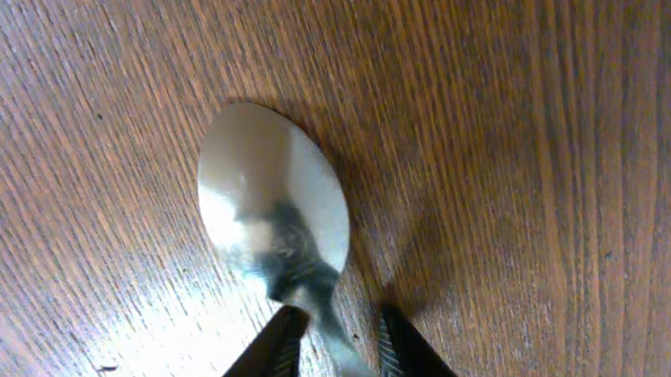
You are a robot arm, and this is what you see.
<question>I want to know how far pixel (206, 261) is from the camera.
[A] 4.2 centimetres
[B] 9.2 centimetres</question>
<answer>B</answer>
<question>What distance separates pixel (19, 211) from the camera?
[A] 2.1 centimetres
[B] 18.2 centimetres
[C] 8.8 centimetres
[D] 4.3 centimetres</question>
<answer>C</answer>
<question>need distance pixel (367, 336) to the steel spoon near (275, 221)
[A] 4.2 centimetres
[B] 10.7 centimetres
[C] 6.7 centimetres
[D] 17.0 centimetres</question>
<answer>A</answer>
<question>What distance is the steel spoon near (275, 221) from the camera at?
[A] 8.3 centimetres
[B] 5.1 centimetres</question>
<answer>A</answer>
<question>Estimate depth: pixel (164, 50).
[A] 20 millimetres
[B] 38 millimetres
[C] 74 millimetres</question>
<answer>C</answer>
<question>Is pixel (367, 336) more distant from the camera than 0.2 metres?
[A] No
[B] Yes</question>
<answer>A</answer>
